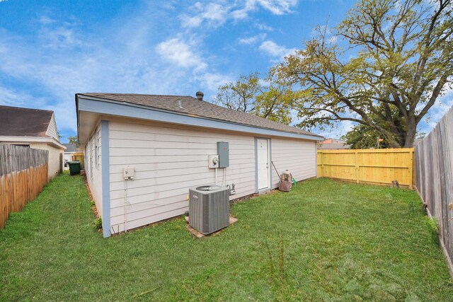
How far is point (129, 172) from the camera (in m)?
3.381
